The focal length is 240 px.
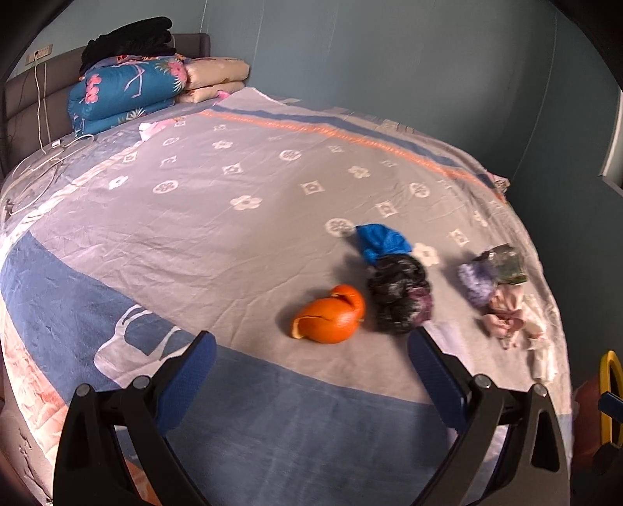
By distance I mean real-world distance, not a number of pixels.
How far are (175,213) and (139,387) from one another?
0.307 metres

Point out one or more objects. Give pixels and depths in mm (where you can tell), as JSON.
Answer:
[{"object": "cable", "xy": [43, 171]}, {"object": "black crumpled bag", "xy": [401, 298], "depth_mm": 215}, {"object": "orange peel", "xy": [331, 314], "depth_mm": 196}, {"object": "blue scrap", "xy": [384, 240], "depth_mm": 285}]

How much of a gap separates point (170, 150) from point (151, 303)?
17.03 inches

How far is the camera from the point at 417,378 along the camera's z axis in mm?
191

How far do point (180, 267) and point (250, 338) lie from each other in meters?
0.117

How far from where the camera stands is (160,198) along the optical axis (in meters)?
0.327

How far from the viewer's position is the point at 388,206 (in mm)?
401

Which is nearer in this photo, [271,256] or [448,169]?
[271,256]

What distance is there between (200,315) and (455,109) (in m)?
1.699

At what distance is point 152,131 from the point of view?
0.507 meters

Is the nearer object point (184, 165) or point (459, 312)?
point (459, 312)

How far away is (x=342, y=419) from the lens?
15.8 centimetres

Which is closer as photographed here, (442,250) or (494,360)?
(494,360)

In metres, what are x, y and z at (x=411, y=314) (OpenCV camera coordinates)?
(0.095, 0.048, 0.210)

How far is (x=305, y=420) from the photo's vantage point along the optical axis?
0.504 ft

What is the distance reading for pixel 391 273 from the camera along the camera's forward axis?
0.722 feet

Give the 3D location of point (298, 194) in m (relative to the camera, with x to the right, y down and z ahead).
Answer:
(-0.020, -0.118, 0.387)

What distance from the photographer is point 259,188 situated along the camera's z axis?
0.381 m
